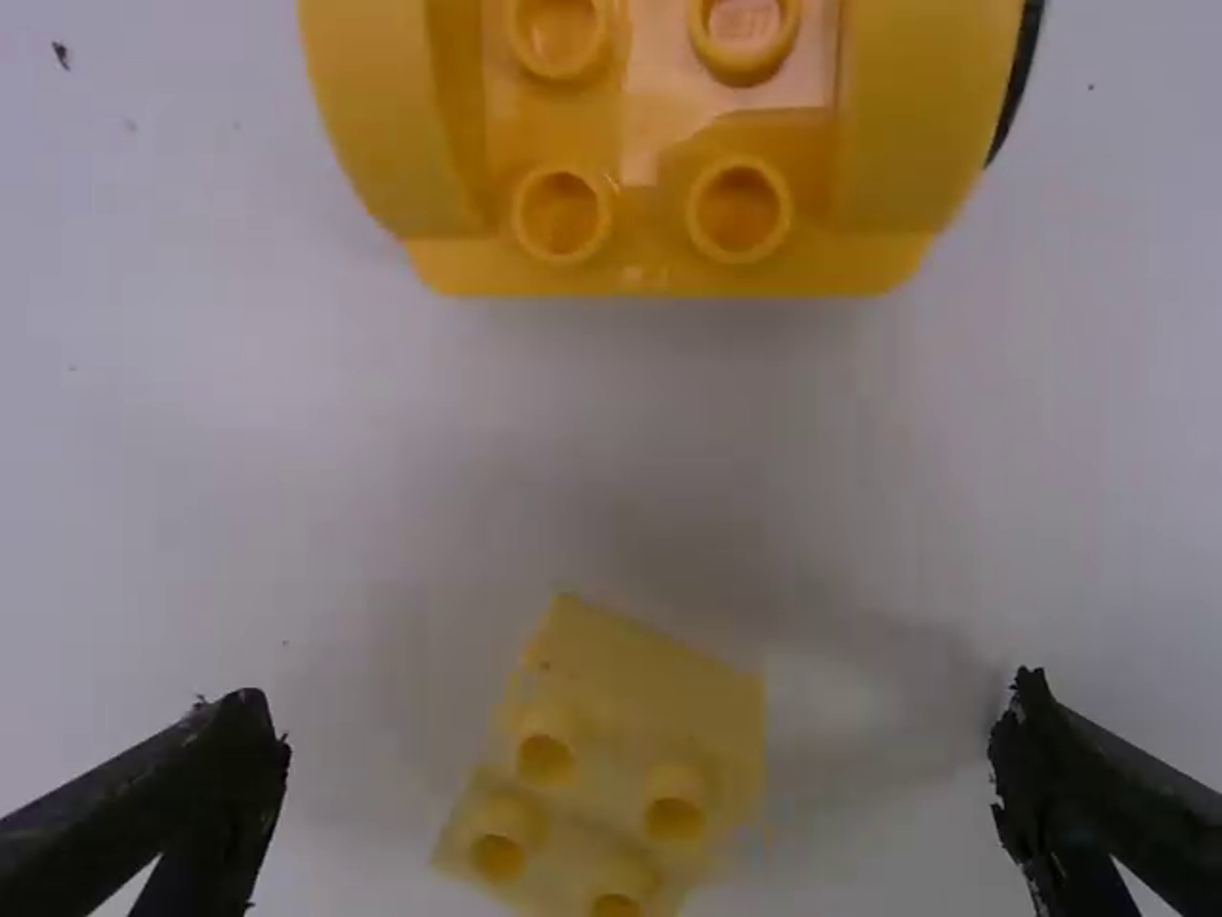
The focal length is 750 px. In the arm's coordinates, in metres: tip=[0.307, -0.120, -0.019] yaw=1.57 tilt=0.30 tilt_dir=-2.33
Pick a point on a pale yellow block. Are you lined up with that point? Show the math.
Pale yellow block: pixel (617, 767)
Where the gripper would land: (631, 736)
Error right in the image ≈ 0.000 m
Error up in the image ≈ 0.000 m
Image right, in the arm's axes = (cos(yaw), sin(yaw)) = (cos(1.57), sin(1.57)) = (0.001, 1.000)
Image up, in the arm's axes = (-sin(yaw), cos(yaw)) = (-1.000, 0.001)
Move = error right × image right + error up × image up = 0.000 × (0.001, 1.000) + 0.000 × (-1.000, 0.001) = (0.000, 0.000) m
New position = tip + move = (0.307, -0.120) + (0.000, 0.000) = (0.307, -0.120) m
Distance to move = √(0.000² + 0.000²) = 0.000 m
Lined up (within 0.02 m)? 0.000 < 0.02, so yes
